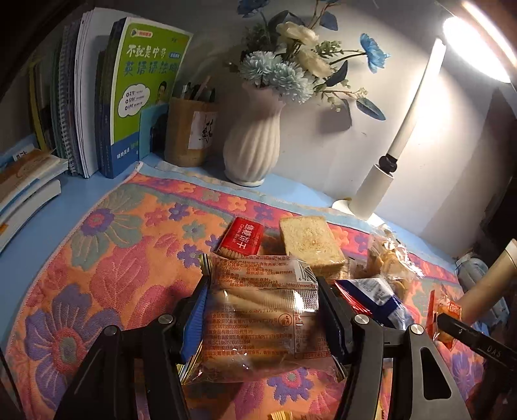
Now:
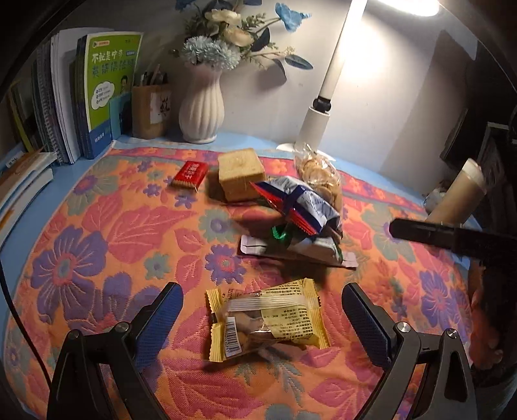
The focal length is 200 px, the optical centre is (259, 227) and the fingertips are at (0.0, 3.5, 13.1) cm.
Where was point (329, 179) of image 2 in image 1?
[406, 274]
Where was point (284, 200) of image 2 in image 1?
[373, 312]
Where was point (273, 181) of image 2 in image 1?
[361, 283]
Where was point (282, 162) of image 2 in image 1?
[344, 231]
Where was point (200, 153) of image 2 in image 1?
[251, 206]
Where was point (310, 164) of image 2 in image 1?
[390, 255]
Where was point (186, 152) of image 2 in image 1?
[233, 199]
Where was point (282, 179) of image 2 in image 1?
[372, 283]
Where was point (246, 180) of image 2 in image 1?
[323, 269]
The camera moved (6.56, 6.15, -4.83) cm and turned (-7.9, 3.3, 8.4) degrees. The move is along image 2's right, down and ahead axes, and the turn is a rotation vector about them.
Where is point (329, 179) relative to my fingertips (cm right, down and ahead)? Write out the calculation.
Match in image 1: (406, 274)
Lens distortion: too large to triangulate
Depth ≈ 22.5 cm
Right of the camera ≈ 8.4 cm
Down from the camera ≈ -5.8 cm
Offset = (right, down, depth) - fingertips = (8.4, -5.8, 22.5) - (0.0, 3.5, 13.1) = (8.4, -9.3, 9.4) cm
If I closed now, would that point be between the fingertips? no
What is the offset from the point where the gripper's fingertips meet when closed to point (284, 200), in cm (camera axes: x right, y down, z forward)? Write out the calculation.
Match in image 1: (373, 312)
Lens distortion: too large to triangulate
Depth ≈ 18.8 cm
Right of the camera = (x - centre x) × depth / focal length = (284 - 259) × 18.8 / 200 = 2.4 cm
Down from the camera = (y - centre y) × depth / focal length = (200 - 227) × 18.8 / 200 = -2.5 cm
Offset = (right, down, depth) - fingertips = (2.4, -2.5, 18.8) - (0.0, 3.5, 13.1) = (2.4, -6.0, 5.7) cm
If I closed now, would that point be between the fingertips? no
